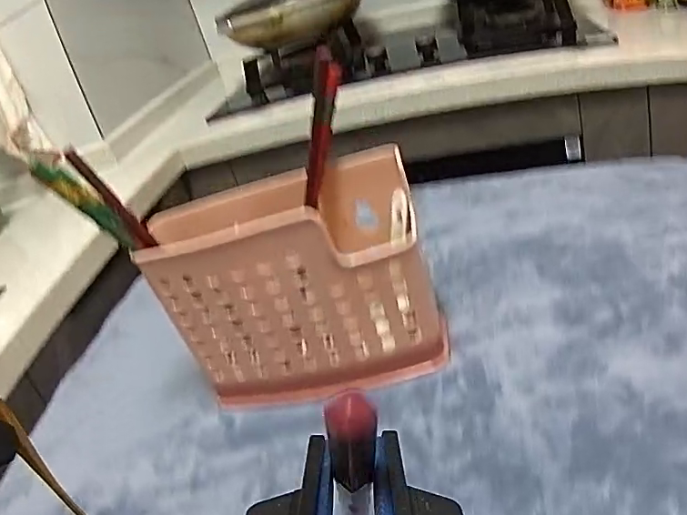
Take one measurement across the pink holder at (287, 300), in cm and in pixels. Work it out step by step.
Physical span ≈ 16.1 cm
Opposite edges: (260, 181), (318, 398)
Apparent span = √((318 - 260)² + (398 - 181)²) = 225 px
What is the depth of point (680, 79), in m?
0.717
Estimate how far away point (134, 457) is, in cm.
41.0
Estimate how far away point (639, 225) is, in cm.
45.6
